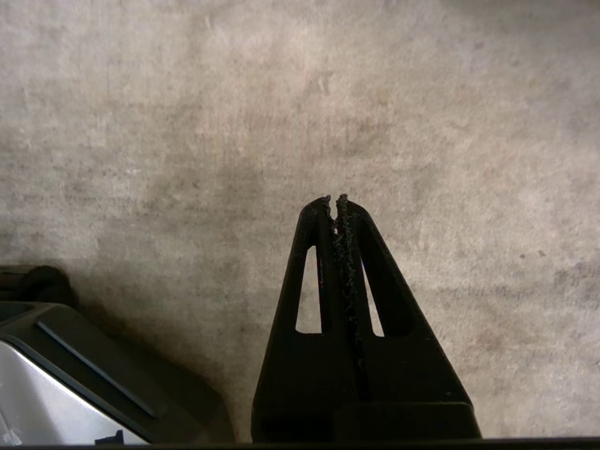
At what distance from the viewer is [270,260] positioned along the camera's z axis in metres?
0.532

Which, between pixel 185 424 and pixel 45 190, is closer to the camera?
pixel 185 424

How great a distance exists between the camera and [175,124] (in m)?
0.510

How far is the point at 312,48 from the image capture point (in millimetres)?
502

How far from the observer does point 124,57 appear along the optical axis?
0.498m

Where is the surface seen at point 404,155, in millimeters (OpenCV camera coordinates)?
(131, -89, 519)

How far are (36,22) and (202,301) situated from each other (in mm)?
399

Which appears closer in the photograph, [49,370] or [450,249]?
[49,370]

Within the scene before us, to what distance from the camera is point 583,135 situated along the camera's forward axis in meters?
0.525

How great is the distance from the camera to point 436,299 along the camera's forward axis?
0.541 m

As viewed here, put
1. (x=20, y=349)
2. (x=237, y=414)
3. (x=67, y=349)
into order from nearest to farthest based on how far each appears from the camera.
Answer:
(x=20, y=349), (x=67, y=349), (x=237, y=414)

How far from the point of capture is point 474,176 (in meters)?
0.525

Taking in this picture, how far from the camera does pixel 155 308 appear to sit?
1.756ft

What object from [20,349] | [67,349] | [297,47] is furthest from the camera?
[297,47]

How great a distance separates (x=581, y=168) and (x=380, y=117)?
27.0 cm

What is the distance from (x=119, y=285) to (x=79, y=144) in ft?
0.609

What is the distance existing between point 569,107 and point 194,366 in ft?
1.933

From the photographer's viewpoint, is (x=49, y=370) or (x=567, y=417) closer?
(x=49, y=370)

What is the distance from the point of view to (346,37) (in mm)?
501

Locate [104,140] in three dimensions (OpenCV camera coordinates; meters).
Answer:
(-0.246, -0.106, 0.510)

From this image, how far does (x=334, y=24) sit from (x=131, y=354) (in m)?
0.471

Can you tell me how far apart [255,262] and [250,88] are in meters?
0.219

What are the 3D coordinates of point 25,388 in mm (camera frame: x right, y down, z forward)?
(-197, 117, 289)
